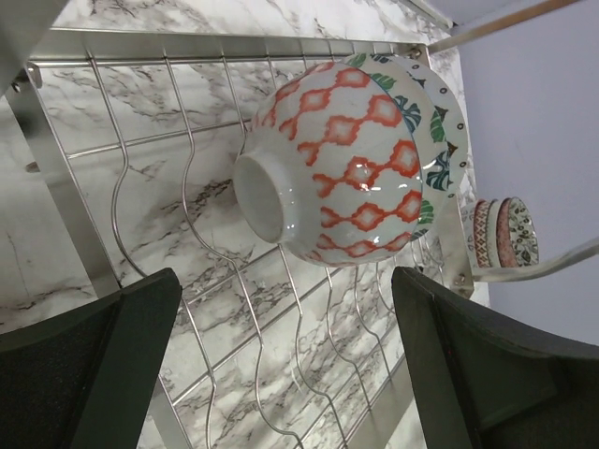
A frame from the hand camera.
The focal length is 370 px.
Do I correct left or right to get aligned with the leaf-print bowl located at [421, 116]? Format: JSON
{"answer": "right"}
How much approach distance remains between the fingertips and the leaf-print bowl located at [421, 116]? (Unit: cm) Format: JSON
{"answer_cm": 7.1}
